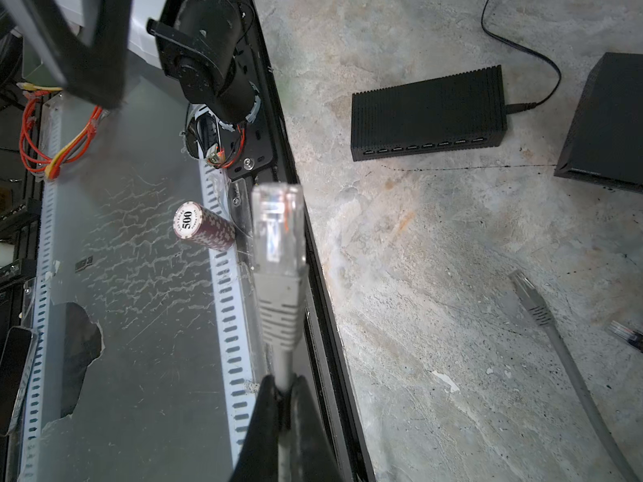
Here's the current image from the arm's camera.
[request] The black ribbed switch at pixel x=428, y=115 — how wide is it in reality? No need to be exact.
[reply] 7 cm.
